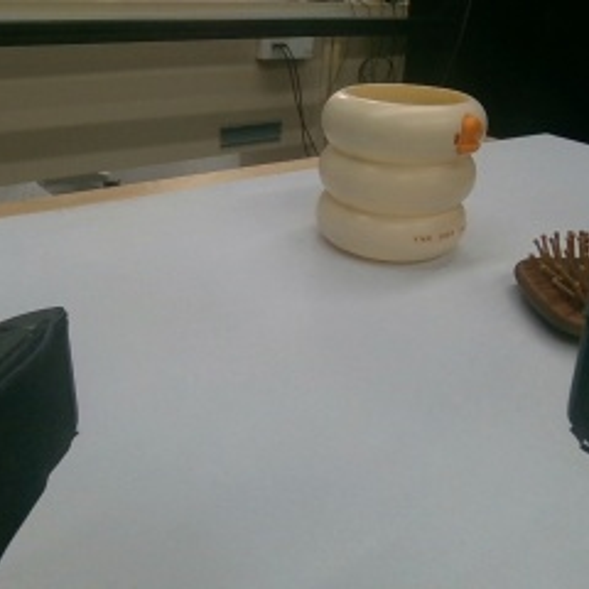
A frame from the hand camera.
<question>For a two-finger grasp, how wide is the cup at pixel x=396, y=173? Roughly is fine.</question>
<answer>~0.10 meters.</answer>
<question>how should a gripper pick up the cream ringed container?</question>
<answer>grip it gently around its sides</answer>
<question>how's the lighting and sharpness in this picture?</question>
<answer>rather dim and a bit soft</answer>
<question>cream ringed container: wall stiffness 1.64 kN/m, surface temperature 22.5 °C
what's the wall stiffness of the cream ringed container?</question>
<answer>the wall stiffness is listed as 1.64 kN/m.</answer>
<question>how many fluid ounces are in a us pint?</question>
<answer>16 fluid ounces</answer>
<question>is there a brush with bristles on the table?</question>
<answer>yes, there's a brush partly in view at the right edge.</answer>
